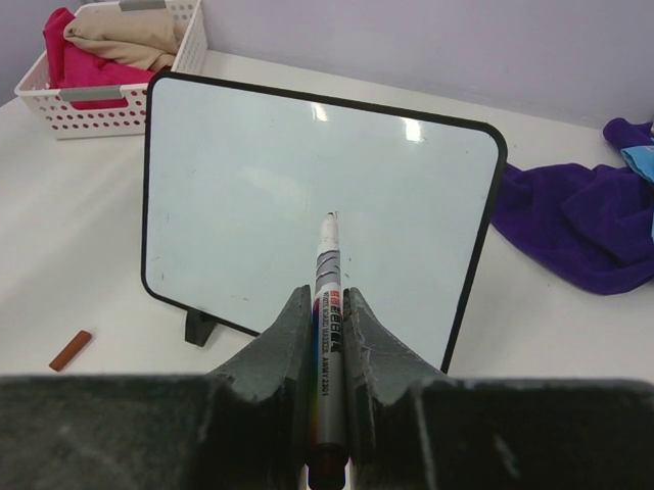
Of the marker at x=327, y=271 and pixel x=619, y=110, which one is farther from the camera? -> Pixel x=619, y=110.
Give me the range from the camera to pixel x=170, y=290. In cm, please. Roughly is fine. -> 42 cm.
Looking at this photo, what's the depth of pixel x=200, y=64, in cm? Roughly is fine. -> 75 cm.
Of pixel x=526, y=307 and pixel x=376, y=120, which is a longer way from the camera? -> Pixel x=526, y=307.
